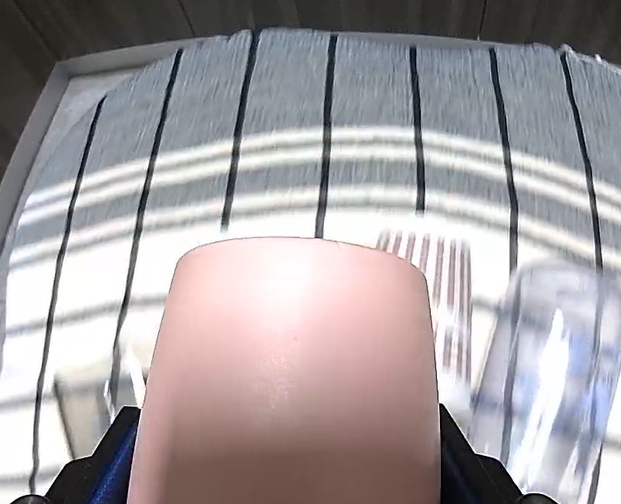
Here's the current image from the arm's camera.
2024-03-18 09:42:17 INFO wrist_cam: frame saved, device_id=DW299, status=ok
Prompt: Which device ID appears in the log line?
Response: DW299

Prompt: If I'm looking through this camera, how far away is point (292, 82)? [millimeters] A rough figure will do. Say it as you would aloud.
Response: three hundred thirty-nine millimetres

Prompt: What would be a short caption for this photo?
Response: Pink cup above a striped cloth

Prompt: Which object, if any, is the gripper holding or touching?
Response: A pink cup-like object

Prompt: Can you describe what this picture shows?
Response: A close-up of a smooth pink cup-like object in front of the camera, with a grey and white striped cloth behind it and a clear container and a striped item lying on the cloth.

